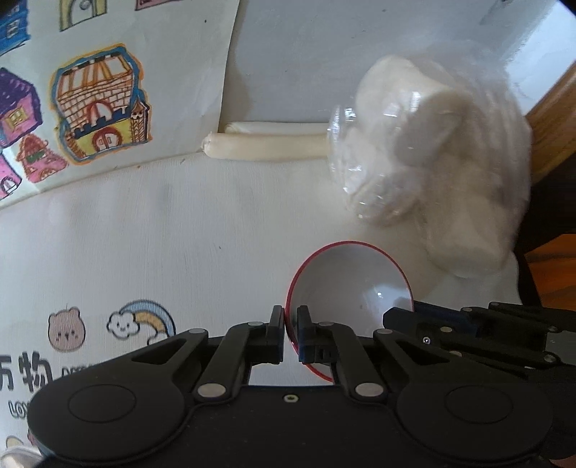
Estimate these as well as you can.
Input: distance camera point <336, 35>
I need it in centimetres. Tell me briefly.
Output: The camera sees point <336, 35> at a depth of 15.9cm.
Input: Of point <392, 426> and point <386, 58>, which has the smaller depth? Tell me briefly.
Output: Of point <386, 58> and point <392, 426>, the one nearer the lens is point <392, 426>.
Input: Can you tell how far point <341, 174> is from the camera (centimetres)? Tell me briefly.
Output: The distance from the camera to point <341, 174> is 20.4cm.
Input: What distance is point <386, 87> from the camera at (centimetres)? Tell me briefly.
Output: Point <386, 87> appears at a camera distance of 14.1cm.
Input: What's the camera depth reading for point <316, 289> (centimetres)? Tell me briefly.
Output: Point <316, 289> appears at a camera distance of 17.1cm.
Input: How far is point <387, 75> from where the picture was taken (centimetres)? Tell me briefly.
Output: From the lens, point <387, 75> is about 13.9cm away.
